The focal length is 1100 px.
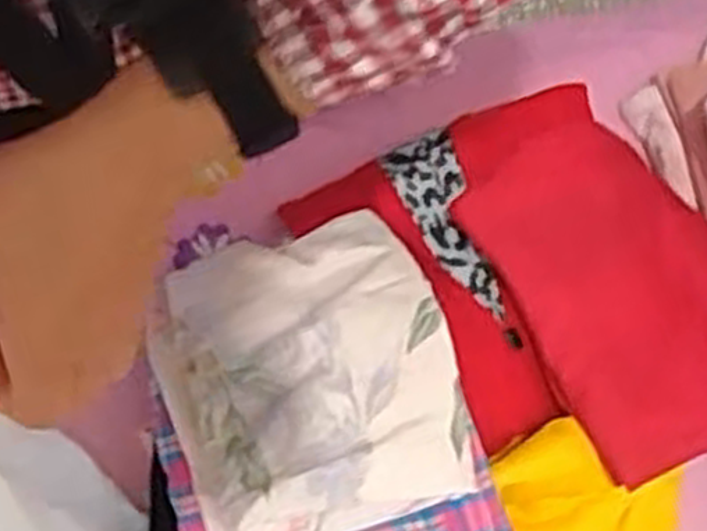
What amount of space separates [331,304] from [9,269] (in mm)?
291

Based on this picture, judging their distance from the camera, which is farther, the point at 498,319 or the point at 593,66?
the point at 593,66

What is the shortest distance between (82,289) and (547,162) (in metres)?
0.42

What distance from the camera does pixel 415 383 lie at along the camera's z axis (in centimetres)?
64.2

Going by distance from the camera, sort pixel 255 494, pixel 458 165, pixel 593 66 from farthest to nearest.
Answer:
1. pixel 593 66
2. pixel 458 165
3. pixel 255 494

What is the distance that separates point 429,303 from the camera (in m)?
0.66

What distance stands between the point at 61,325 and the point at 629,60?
57.6 cm

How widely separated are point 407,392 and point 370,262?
0.271ft

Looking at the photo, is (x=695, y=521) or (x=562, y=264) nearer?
(x=562, y=264)

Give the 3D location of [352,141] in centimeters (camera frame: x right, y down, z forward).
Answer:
(-0.1, -9.5, 83.8)

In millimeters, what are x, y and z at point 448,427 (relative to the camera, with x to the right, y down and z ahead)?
(55, 93, 642)

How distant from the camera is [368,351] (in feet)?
2.10

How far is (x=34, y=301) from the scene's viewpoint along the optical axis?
0.38 m

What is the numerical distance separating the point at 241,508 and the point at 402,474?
9.6 cm

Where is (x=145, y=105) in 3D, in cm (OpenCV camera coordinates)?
(-6.9, -5.3, 36.1)

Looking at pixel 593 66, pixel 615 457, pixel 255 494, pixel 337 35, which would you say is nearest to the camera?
pixel 337 35

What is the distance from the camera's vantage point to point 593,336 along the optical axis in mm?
680

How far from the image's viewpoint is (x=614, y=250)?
704 millimetres

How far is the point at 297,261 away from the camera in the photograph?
669 millimetres

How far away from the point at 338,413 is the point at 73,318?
267 mm

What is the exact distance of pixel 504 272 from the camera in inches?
27.33

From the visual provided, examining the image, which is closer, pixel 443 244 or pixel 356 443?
pixel 356 443

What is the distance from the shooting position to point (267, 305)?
651mm
